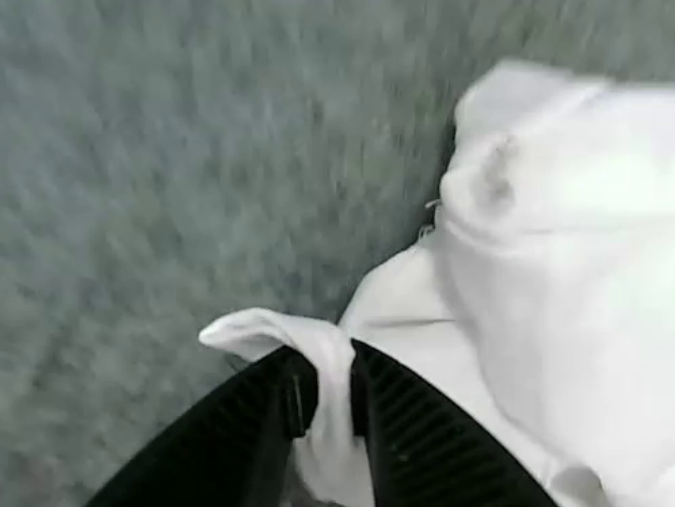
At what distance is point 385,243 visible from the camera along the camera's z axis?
0.183 meters

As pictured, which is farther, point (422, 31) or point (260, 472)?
point (422, 31)

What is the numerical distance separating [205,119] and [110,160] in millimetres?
25

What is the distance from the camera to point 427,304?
149 millimetres

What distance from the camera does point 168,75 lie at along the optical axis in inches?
6.06

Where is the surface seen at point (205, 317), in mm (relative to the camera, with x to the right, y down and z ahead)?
(-35, 17, 165)

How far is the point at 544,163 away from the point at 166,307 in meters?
0.100

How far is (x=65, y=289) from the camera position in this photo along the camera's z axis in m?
0.151

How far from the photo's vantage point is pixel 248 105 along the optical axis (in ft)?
0.532

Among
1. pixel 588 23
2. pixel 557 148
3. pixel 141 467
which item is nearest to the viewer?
pixel 141 467

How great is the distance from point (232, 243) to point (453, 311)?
0.061 m

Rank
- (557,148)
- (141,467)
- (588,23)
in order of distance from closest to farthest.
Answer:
(141,467)
(557,148)
(588,23)

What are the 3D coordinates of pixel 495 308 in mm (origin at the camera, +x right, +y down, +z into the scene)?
(36, 12, 139)

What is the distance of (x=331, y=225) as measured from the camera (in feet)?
0.576

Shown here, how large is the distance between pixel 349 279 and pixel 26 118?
0.300 feet

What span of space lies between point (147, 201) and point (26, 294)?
0.115ft

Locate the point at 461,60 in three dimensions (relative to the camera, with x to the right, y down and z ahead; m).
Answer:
(0.037, -0.058, 0.185)

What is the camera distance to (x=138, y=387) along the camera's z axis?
16.0 cm

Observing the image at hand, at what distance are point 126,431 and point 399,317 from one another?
0.076 m

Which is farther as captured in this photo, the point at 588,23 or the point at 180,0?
the point at 588,23

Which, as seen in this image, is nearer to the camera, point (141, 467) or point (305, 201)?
point (141, 467)

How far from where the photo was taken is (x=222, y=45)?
158 mm

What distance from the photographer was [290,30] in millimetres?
164
